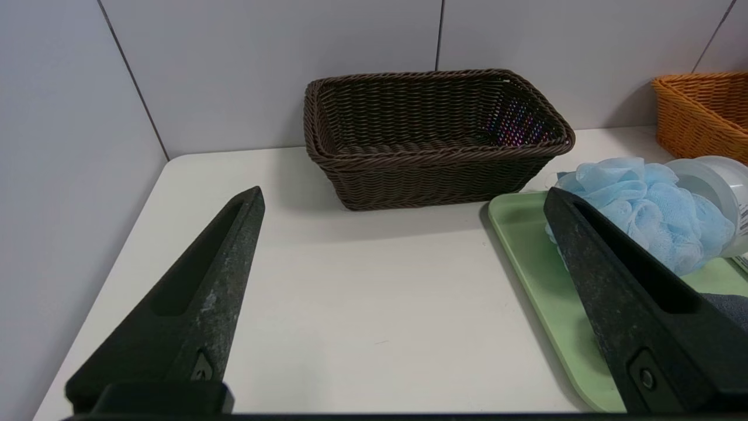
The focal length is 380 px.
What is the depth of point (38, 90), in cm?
33.6
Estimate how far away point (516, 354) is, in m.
0.33
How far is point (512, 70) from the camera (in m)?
0.54
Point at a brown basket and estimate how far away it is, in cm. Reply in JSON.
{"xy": [435, 137], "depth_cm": 57.4}
